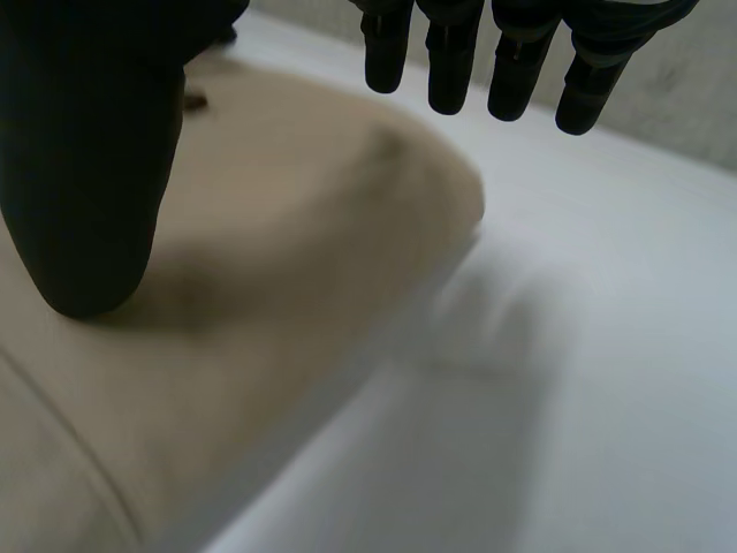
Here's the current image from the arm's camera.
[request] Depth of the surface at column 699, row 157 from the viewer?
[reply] I'd estimate 51.7 centimeters.
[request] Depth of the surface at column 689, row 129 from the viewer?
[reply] I'd estimate 51.3 centimeters.
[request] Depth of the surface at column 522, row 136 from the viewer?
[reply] I'd estimate 46.2 centimeters.
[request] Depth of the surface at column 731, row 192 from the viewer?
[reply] I'd estimate 44.4 centimeters.
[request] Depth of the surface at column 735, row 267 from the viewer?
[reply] I'd estimate 29.9 centimeters.
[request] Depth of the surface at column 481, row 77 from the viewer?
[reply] I'd estimate 63.2 centimeters.
